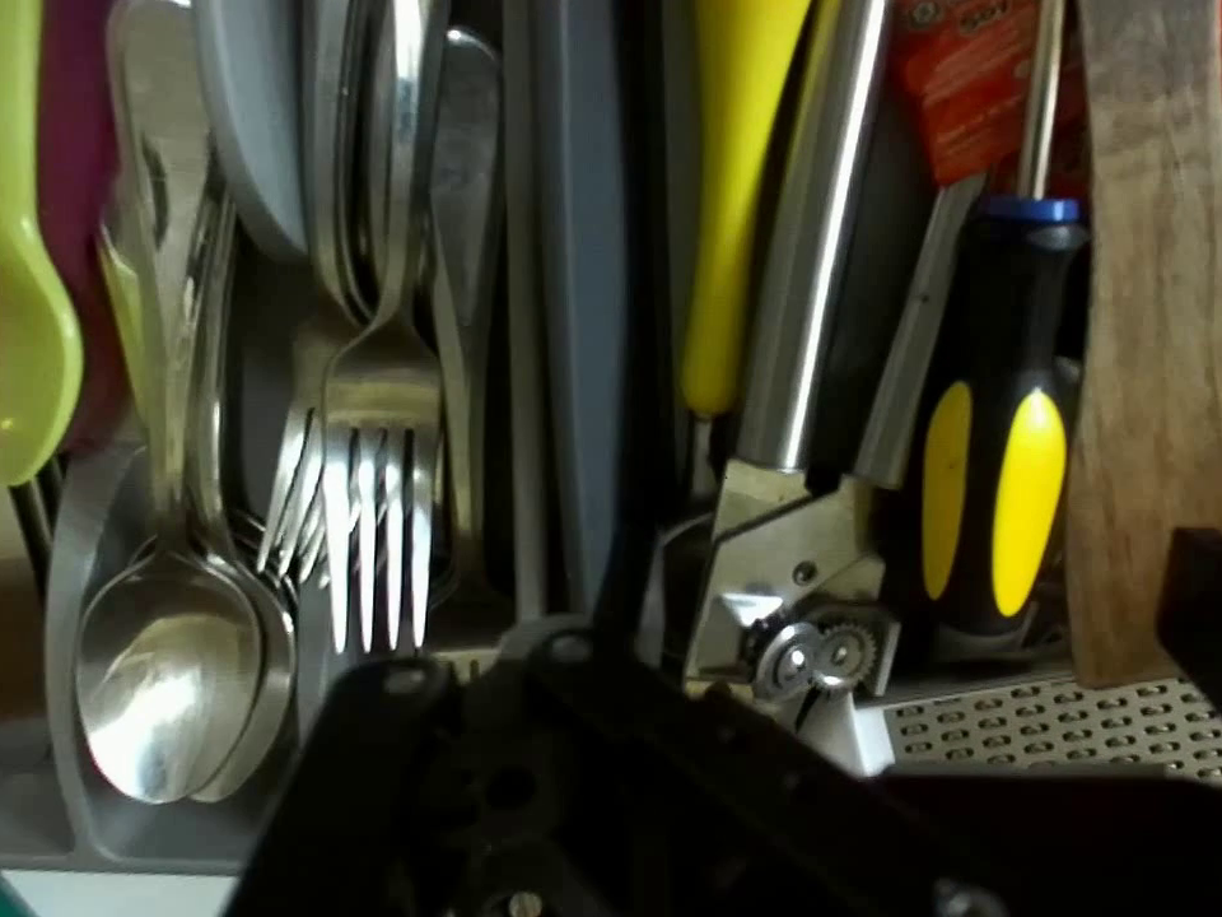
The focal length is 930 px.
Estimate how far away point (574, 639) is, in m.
0.12
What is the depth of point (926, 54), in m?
0.19
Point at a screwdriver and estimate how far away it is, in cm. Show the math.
Position in the image: (994, 431)
Edges: (976, 634), (1030, 80)
Apparent span = sqrt((1030 - 976)^2 + (634 - 80)^2) = 557 px
Real span ≈ 11.5 cm
Distance from the camera = focal length * real span / apparent span = 930 * 11.5 / 557 = 19.2 cm
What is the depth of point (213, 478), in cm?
22.7
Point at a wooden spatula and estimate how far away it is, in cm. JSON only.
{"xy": [1180, 456], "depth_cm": 20.0}
